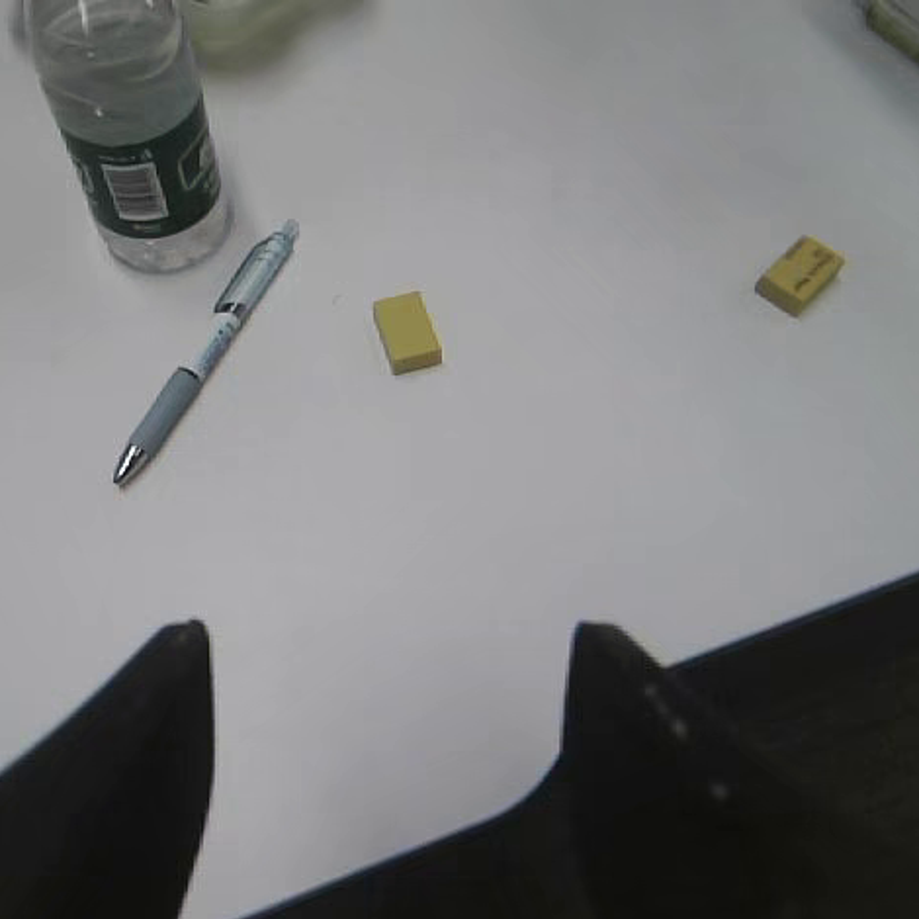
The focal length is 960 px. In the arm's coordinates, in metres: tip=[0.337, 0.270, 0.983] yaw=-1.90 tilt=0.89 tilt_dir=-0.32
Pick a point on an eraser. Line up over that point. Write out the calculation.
Eraser: at (405, 327)
Going straight down, the gripper lands at: (379, 876)
Gap right in the picture: about 0.012 m
Gap up in the picture: about 0.209 m
Picture right, in the arm's axes = (cos(yaw), sin(yaw)) = (cos(-1.90), sin(-1.90)) = (-0.323, -0.946)
Picture up, in the arm's axes = (-sin(yaw), cos(yaw)) = (0.946, -0.323)
Move = gap right * picture right + gap up * picture up = 0.012 * (-0.323, -0.946) + 0.209 * (0.946, -0.323) = (0.194, -0.079) m
New position = tip + move = (0.337, 0.270) + (0.194, -0.079) = (0.531, 0.191) m
Length of the move = sqrt(0.194^2 + (-0.079)^2) = 0.209 m
Lined up to begin with (within 0.02 m)? 0.209 >= 0.02, so no
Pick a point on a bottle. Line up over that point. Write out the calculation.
Bottle: at (114, 59)
Going straight down, the gripper lands at: (379, 876)
Gap right in the picture: about -0.095 m
Gap up in the picture: about 0.259 m
Picture right, in the arm's axes = (cos(yaw), sin(yaw)) = (cos(-1.90), sin(-1.90)) = (-0.323, -0.946)
Picture up, in the arm's axes = (-sin(yaw), cos(yaw)) = (0.946, -0.323)
Move = gap right * picture right + gap up * picture up = -0.095 * (-0.323, -0.946) + 0.259 * (0.946, -0.323) = (0.276, 0.006) m
New position = tip + move = (0.337, 0.270) + (0.276, 0.006) = (0.613, 0.276) m
Length of the move = sqrt(0.276^2 + 0.006^2) = 0.276 m
Lined up to begin with (within 0.02 m)? 0.276 >= 0.02, so no
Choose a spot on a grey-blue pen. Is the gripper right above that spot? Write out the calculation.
Grey-blue pen: at (266, 259)
Going straight down, the gripper lands at: (379, 876)
Gap right in the picture: about -0.050 m
Gap up in the picture: about 0.254 m
Picture right, in the arm's axes = (cos(yaw), sin(yaw)) = (cos(-1.90), sin(-1.90)) = (-0.323, -0.946)
Picture up, in the arm's axes = (-sin(yaw), cos(yaw)) = (0.946, -0.323)
Move = gap right * picture right + gap up * picture up = -0.050 * (-0.323, -0.946) + 0.254 * (0.946, -0.323) = (0.256, -0.035) m
New position = tip + move = (0.337, 0.270) + (0.256, -0.035) = (0.593, 0.235) m
Length of the move = sqrt(0.256^2 + (-0.035)^2) = 0.258 m
Lined up (within 0.02 m)? 0.258 >= 0.02, so no
